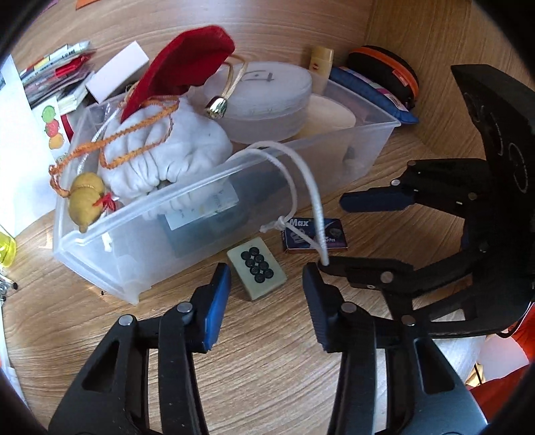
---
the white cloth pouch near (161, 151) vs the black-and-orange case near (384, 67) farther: The black-and-orange case.
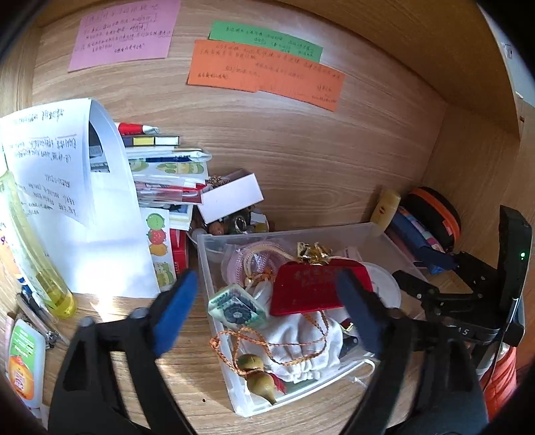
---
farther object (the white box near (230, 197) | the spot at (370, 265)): The white box near (230, 197).
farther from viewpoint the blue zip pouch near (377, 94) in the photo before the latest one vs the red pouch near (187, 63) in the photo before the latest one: The blue zip pouch.
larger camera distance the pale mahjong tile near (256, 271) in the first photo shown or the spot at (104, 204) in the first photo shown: The pale mahjong tile near (256, 271) in the first photo shown.
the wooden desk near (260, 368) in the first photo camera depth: 9.7 centimetres.
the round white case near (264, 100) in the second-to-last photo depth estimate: 9.1 centimetres.
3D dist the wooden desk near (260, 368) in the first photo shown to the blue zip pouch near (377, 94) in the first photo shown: 37.1 centimetres.
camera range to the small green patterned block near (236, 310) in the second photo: 12.6 centimetres.
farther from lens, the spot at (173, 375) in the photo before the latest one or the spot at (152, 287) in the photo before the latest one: The spot at (152, 287) in the photo before the latest one.
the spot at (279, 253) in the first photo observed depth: 14.3 centimetres.
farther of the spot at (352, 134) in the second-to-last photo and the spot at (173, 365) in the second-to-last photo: The spot at (352, 134) in the second-to-last photo.
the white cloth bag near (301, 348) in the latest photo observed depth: 11.6 centimetres.
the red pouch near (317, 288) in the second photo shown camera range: 13.3 centimetres.
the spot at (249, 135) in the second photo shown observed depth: 25.9 centimetres.
